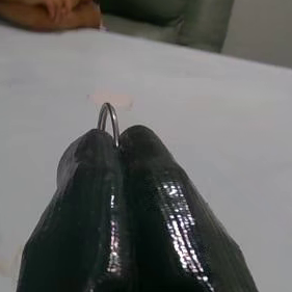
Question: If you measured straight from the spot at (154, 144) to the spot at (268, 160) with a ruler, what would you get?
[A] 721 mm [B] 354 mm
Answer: [B]

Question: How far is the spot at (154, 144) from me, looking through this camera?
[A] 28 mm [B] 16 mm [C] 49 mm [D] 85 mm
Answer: [D]

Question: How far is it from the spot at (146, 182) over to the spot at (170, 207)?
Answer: 7 mm.

